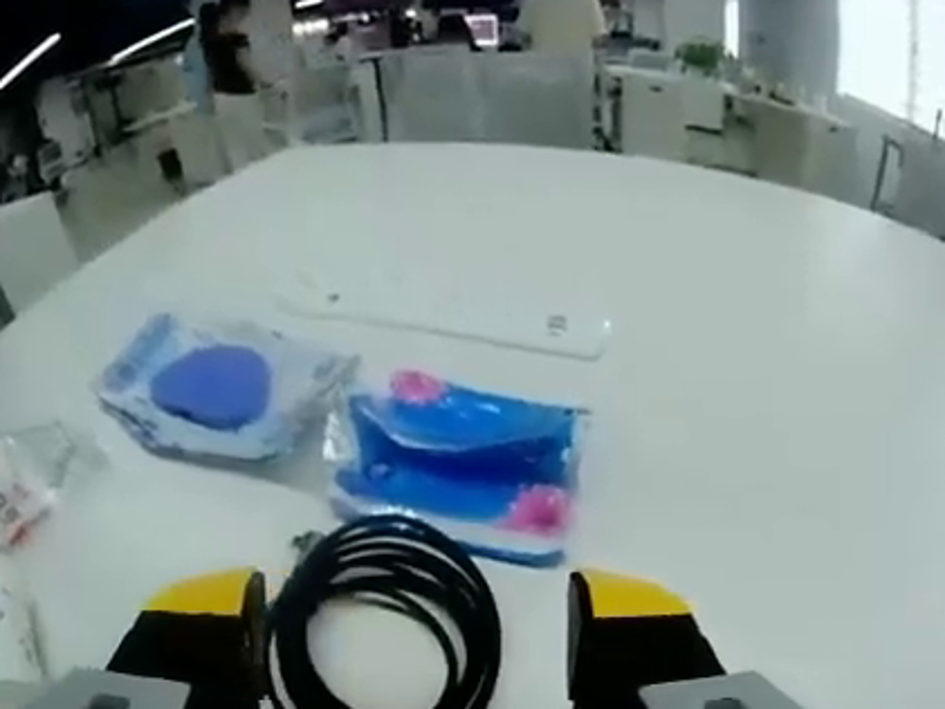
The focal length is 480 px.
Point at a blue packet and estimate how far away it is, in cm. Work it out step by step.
Position in the image: (468, 456)
Edges: (325, 436), (572, 492)
Apparent span = sqrt((572 - 325)^2 + (492 - 436)^2) = 253 px
Physical span: about 14.0 cm
Depth = focal length * physical span / apparent span = 480 * 14.0 / 253 = 26.6 cm
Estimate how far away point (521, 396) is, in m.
0.306
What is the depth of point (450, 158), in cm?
78.0
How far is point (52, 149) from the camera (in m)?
3.658
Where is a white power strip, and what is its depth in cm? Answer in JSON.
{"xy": [447, 310], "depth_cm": 39.5}
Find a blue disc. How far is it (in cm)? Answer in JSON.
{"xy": [216, 384], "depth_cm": 33.1}
